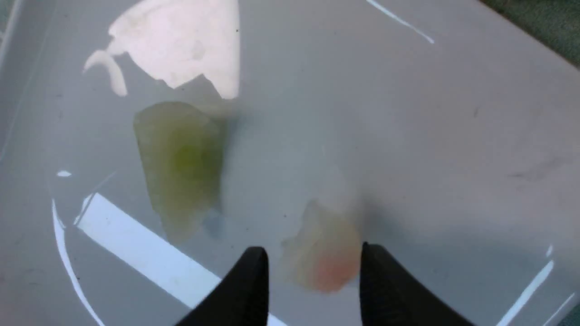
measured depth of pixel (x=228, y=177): 17.9 cm
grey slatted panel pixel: no grey slatted panel visible
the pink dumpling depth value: 17.6 cm
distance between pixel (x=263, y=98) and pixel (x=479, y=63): 8.2 cm
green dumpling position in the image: (x=181, y=163)
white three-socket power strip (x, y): white three-socket power strip not visible
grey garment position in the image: not visible
